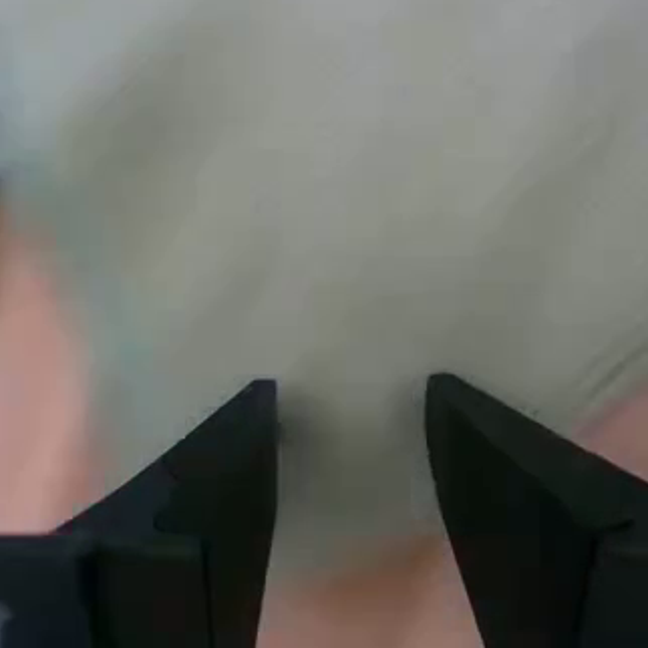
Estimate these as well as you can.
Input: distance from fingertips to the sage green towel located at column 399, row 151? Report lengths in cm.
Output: 4.9 centimeters
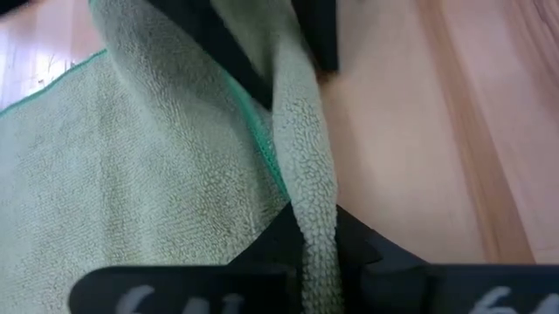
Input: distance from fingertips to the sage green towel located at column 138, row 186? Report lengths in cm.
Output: 8.7 centimeters
